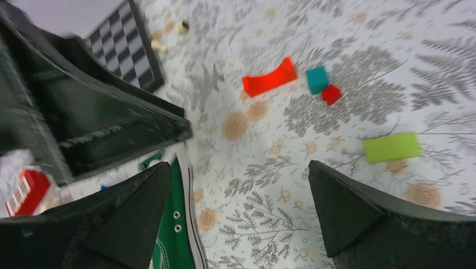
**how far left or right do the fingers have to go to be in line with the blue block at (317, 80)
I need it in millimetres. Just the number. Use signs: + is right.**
+98

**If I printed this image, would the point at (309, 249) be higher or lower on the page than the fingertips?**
lower

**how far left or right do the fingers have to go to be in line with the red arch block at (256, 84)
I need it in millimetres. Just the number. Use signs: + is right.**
+25

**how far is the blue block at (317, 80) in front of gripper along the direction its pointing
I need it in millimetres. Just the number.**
168

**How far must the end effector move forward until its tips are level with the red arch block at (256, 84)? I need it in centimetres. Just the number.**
20.7

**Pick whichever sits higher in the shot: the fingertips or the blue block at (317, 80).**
the blue block at (317, 80)

